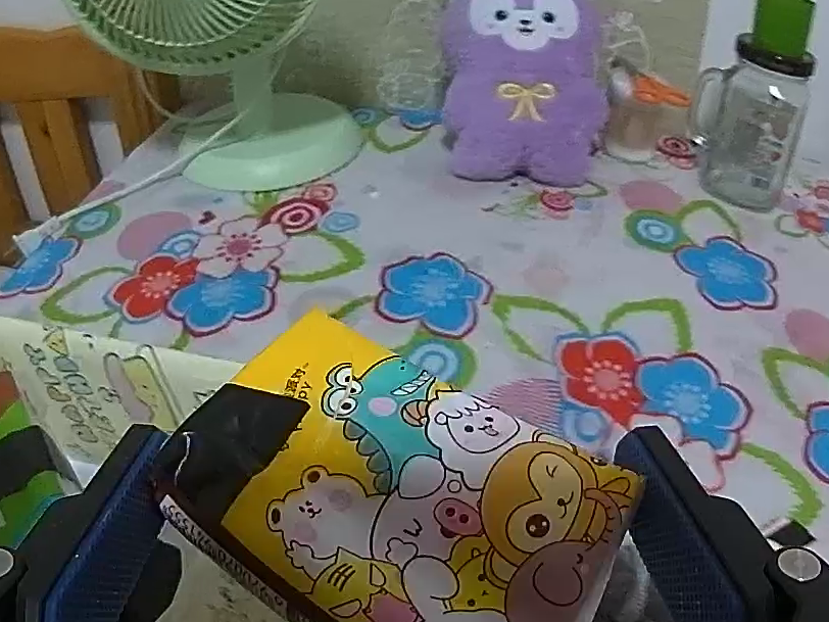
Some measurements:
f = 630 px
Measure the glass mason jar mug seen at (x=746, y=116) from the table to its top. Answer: 12.6 cm
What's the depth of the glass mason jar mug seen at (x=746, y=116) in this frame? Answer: 44.4 cm
